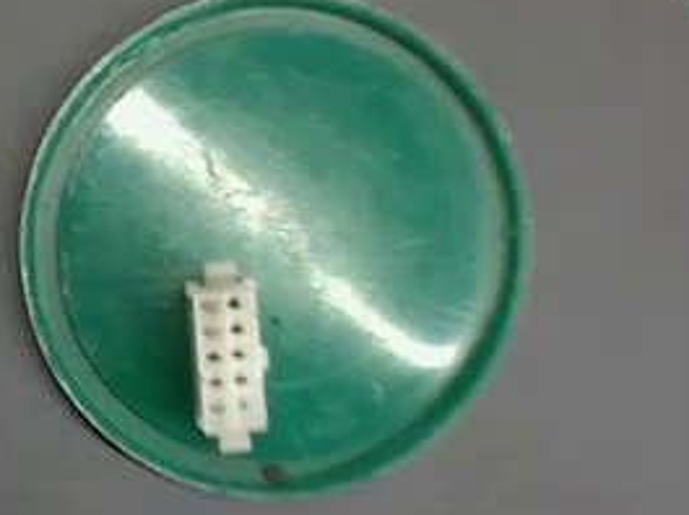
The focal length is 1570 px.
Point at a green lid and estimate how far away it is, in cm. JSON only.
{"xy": [378, 167], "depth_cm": 28.9}
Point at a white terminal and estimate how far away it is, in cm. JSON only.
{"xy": [224, 355], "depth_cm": 26.8}
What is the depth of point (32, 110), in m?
0.28
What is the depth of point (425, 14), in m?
0.29
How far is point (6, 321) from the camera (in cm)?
28.1
